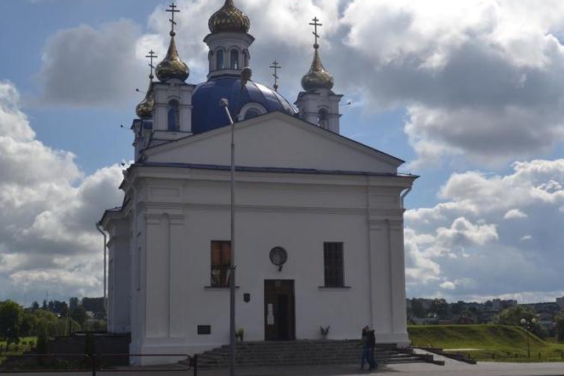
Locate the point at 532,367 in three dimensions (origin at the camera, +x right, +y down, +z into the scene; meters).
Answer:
(8.30, 5.95, 27.19)

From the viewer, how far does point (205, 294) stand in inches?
1294

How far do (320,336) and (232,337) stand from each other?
1046 cm

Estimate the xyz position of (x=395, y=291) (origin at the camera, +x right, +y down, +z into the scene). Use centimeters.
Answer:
(487, 445, 3518)

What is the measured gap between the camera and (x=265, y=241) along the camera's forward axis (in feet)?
111

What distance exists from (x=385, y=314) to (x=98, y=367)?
12395mm

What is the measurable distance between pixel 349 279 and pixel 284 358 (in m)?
5.57

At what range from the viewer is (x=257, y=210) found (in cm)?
3397

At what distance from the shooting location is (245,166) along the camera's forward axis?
34.4m

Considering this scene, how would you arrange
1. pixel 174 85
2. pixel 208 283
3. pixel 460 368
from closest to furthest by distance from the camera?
pixel 460 368
pixel 208 283
pixel 174 85

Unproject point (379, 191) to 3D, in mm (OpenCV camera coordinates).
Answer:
(4246, 147, 35674)

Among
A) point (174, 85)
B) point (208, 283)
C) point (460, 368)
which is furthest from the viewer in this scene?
point (174, 85)

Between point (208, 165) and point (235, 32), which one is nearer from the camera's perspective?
point (208, 165)

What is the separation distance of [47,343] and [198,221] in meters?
8.56

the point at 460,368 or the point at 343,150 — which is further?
the point at 343,150

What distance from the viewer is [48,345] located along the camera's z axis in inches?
1358

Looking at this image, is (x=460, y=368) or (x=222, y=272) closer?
(x=460, y=368)

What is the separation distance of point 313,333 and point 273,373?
826 cm

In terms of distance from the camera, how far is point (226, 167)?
33.8m

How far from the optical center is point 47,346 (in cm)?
3446

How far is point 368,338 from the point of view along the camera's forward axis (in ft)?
90.4

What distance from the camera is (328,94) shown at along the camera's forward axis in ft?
150

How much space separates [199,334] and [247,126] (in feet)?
29.4
